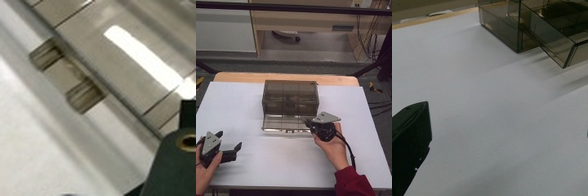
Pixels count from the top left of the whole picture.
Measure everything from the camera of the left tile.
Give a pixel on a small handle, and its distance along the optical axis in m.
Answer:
(67, 80), 0.157 m

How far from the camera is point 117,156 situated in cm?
17.7

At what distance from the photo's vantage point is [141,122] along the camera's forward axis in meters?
0.13

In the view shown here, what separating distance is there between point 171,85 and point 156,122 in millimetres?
22

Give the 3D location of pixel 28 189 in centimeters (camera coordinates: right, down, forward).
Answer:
(-2.5, 3.5, 17.5)

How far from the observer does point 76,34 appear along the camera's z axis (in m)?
0.22

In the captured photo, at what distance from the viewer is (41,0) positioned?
9.38 inches

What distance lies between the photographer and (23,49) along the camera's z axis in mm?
219

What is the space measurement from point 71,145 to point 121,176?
0.03 metres

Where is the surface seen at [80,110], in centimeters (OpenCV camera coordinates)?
(-0.5, 0.4, 15.0)

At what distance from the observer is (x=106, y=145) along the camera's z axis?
18.1 cm

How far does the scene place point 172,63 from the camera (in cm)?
20.1

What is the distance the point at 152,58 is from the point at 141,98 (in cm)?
2.5

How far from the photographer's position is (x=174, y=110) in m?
0.18

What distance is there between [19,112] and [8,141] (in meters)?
0.01

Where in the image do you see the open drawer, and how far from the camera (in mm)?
(122, 15), 225 mm
